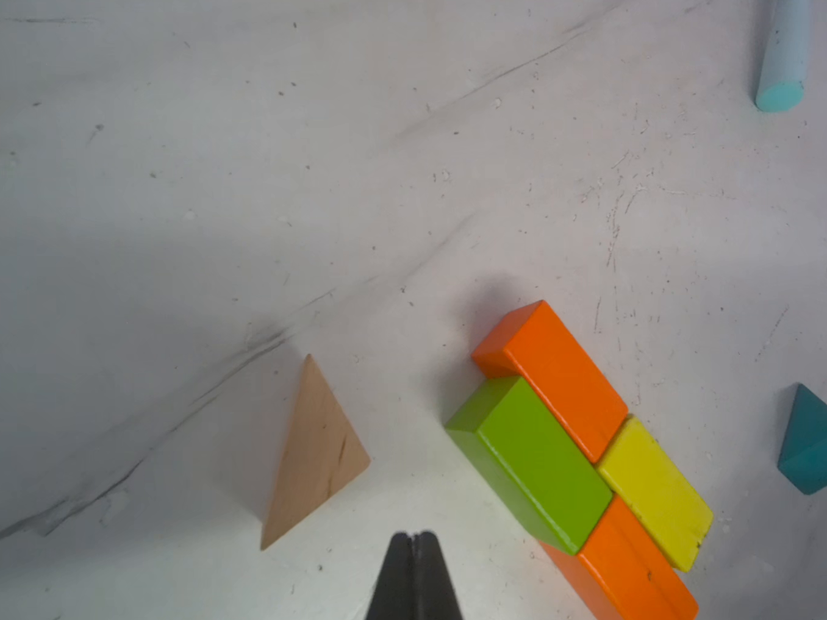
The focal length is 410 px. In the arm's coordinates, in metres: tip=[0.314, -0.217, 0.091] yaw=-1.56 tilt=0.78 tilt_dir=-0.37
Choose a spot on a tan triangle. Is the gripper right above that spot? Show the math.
Tan triangle: at (323, 459)
Where the gripper would land: (354, 506)
Gap right in the image ≈ -0.016 m
Gap up in the image ≈ 0.018 m
Image right, in the arm's axes = (cos(yaw), sin(yaw)) = (cos(-1.56), sin(-1.56)) = (0.011, -1.000)
Image up, in the arm's axes = (-sin(yaw), cos(yaw)) = (1.000, 0.011)
Move = gap right × image right + gap up × image up = -0.016 × (0.011, -1.000) + 0.018 × (1.000, 0.011) = (0.018, 0.016) m
Goal = tip + move = (0.314, -0.217) + (0.018, 0.016) = (0.332, -0.201) m
Length of the move = √(0.018² + 0.016²) = 0.024 m
Lined up (within 0.02 m)? 0.024 ≥ 0.02, so no
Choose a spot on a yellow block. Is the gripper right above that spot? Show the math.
Yellow block: at (636, 467)
Where the gripper would land: (354, 506)
Gap right in the image ≈ 0.113 m
Gap up in the image ≈ 0.013 m
Image right, in the arm's axes = (cos(yaw), sin(yaw)) = (cos(-1.56), sin(-1.56)) = (0.011, -1.000)
Image up, in the arm's axes = (-sin(yaw), cos(yaw)) = (1.000, 0.011)
Move = gap right × image right + gap up × image up = 0.113 × (0.011, -1.000) + 0.013 × (1.000, 0.011) = (0.014, -0.113) m
Goal = tip + move = (0.314, -0.217) + (0.014, -0.113) = (0.328, -0.330) m
Length of the move = √(0.014² + (-0.113)²) = 0.114 m
Lined up (within 0.02 m)? 0.114 ≥ 0.02, so no
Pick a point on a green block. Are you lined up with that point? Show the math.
Green block: at (506, 431)
Where the gripper would land: (354, 506)
Gap right in the image ≈ 0.051 m
Gap up in the image ≈ 0.026 m
Image right, in the arm's axes = (cos(yaw), sin(yaw)) = (cos(-1.56), sin(-1.56)) = (0.011, -1.000)
Image up, in the arm's axes = (-sin(yaw), cos(yaw)) = (1.000, 0.011)
Move = gap right × image right + gap up × image up = 0.051 × (0.011, -1.000) + 0.026 × (1.000, 0.011) = (0.027, -0.051) m
Goal = tip + move = (0.314, -0.217) + (0.027, -0.051) = (0.341, -0.268) m
Length of the move = √(0.027² + (-0.051)²) = 0.058 m
Lined up (within 0.02 m)? 0.058 ≥ 0.02, so no
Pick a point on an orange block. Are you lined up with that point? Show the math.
Orange block: at (619, 574)
Where the gripper would land: (354, 506)
Gap right in the image ≈ 0.101 m
Gap up in the image ≈ -0.025 m
Image right, in the arm's axes = (cos(yaw), sin(yaw)) = (cos(-1.56), sin(-1.56)) = (0.011, -1.000)
Image up, in the arm's axes = (-sin(yaw), cos(yaw)) = (1.000, 0.011)
Move = gap right × image right + gap up × image up = 0.101 × (0.011, -1.000) + (-0.025) × (1.000, 0.011) = (-0.024, -0.101) m
Goal = tip + move = (0.314, -0.217) + (-0.024, -0.101) = (0.290, -0.318) m
Length of the move = √((-0.024)² + (-0.101)²) = 0.104 m
Lined up (within 0.02 m)? 0.104 ≥ 0.02, so no
